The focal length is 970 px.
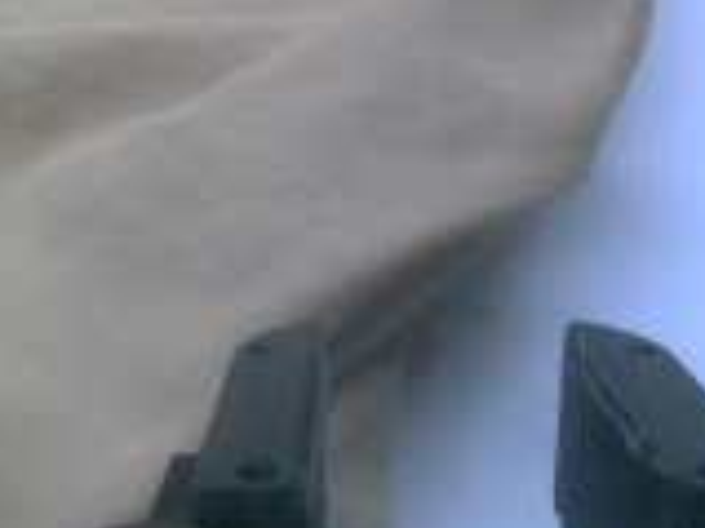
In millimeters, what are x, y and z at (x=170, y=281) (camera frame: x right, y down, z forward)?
(-31, 3, 165)

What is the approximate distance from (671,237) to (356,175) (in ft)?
0.187

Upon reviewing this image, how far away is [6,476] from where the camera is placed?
0.141m

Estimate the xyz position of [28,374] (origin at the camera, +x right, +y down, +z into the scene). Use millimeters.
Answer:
(-53, 18, 157)

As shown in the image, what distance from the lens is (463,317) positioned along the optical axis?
0.163 meters

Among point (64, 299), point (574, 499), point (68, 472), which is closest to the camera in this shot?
point (574, 499)

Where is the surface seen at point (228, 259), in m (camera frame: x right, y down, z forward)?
(-0.021, -0.001, 0.165)

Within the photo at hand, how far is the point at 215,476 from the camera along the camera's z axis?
75mm

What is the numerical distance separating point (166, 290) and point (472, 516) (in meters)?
0.064

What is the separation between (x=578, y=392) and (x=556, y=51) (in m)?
0.096

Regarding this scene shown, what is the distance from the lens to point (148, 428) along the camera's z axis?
0.145m

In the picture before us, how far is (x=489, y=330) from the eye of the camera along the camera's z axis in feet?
0.530

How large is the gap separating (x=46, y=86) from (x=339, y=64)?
5.8cm

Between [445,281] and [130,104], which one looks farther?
[130,104]

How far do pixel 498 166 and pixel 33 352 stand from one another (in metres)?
0.084

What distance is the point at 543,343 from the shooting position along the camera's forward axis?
160mm

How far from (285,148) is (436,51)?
0.106 feet

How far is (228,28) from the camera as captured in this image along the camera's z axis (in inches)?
7.71

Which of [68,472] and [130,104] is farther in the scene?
[130,104]

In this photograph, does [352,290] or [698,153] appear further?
[698,153]

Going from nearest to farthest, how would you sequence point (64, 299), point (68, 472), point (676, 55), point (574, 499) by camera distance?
1. point (574, 499)
2. point (68, 472)
3. point (64, 299)
4. point (676, 55)

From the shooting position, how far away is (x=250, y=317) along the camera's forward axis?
0.158m

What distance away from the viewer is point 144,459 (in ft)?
0.461
